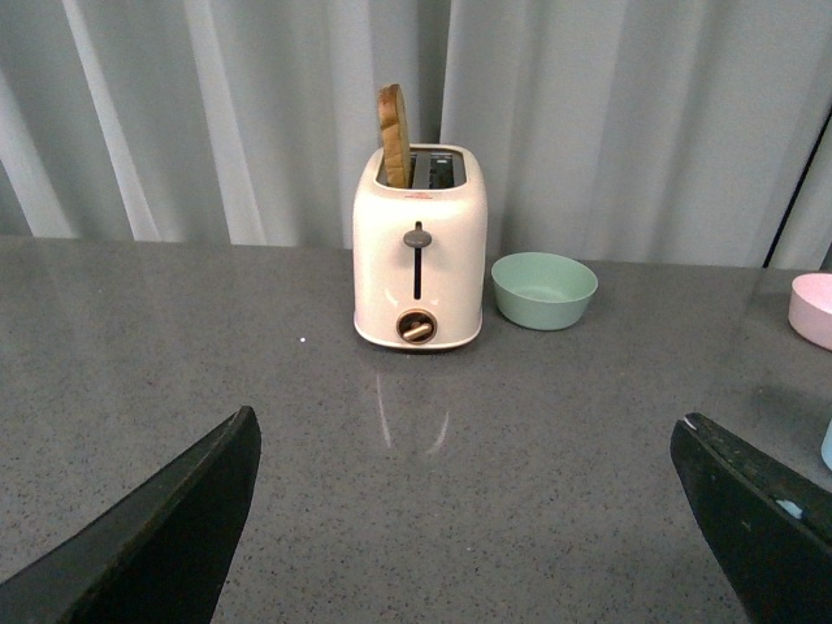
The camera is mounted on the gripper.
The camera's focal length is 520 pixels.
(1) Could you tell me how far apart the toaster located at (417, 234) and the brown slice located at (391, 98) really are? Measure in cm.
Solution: 14.5 centimetres.
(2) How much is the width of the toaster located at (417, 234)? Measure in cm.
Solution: 12.1 centimetres.
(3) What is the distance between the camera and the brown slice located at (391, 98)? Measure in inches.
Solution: 19.2 inches.
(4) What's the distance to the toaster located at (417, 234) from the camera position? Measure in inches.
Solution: 17.4 inches.
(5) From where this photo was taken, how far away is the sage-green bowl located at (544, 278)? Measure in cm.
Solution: 65.2 centimetres.
